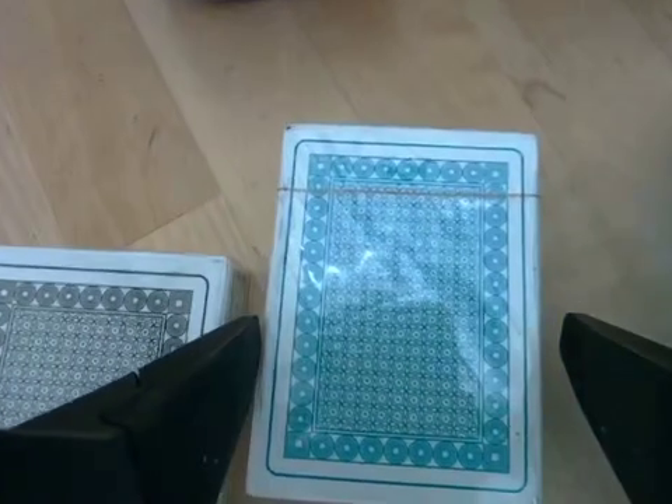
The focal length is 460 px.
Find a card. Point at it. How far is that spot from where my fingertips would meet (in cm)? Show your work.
Where the fingertips would meet: pixel (410, 330), depth ≈ 10.9 cm
Card: pixel (399, 405), depth ≈ 10.5 cm
Ahead = object depth - fingertip depth = 10.5 - 10.9 = -0.4 cm
Right of the fingertips ≈ -0.3 cm
Down from the fingertips ≈ 1.7 cm
Total distance = sqrt(ahead^2 + right^2 + down^2) = sqrt((-0.4)^2 + (-0.3)^2 + 1.7^2) = 1.8 cm
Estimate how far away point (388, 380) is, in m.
0.106
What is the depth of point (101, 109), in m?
0.143
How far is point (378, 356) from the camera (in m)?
0.107
